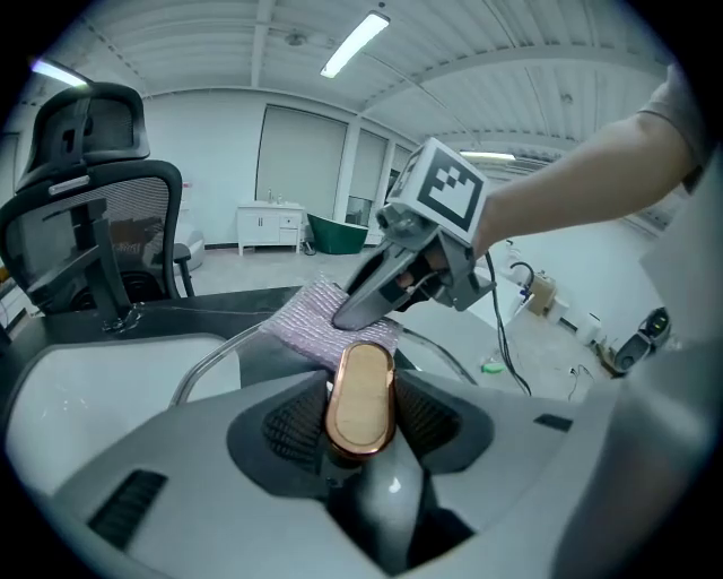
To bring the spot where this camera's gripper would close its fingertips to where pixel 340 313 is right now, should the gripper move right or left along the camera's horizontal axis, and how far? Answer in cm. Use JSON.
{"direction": "left", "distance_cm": 2.6}

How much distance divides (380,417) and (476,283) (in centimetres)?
16.3

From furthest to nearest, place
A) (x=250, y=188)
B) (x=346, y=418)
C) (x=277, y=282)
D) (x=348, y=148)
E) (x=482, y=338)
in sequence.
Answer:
(x=348, y=148) > (x=250, y=188) > (x=277, y=282) > (x=482, y=338) > (x=346, y=418)

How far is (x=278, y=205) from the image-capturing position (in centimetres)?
224.9

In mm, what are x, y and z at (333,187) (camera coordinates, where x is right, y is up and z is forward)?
(-518, 2017, 3080)

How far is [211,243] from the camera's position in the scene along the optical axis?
2244 mm

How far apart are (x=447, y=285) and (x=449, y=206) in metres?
0.072

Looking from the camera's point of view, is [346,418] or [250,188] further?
[250,188]

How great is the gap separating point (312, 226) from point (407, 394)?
9.995 feet

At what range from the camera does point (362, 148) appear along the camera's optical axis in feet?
9.550

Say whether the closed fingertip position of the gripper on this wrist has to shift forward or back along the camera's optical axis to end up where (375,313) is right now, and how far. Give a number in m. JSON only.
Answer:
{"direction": "forward", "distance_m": 0.043}

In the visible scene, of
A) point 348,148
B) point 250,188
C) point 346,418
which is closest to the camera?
point 346,418

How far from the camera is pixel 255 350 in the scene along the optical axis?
0.171 meters

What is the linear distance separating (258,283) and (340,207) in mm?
2375

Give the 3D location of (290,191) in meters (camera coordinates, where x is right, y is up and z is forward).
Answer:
(-1.234, 1.736, 2.695)

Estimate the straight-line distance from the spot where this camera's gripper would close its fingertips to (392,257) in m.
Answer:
0.095

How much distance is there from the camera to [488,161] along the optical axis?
2.962 m

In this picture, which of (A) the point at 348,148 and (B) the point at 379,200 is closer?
(A) the point at 348,148

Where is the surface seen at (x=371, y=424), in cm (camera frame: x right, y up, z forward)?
(0.6, -6.8, 7.2)

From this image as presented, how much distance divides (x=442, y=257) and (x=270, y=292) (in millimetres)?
272

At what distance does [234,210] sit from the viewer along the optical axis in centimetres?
224.7

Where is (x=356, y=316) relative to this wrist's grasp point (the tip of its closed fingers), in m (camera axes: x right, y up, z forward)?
(-0.011, 0.028, 0.044)

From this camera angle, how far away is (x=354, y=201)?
3.501 metres

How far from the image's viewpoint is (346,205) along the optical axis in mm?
3326

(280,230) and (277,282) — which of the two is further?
(280,230)

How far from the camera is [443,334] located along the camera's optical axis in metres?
0.936

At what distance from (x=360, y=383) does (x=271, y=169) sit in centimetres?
337.9
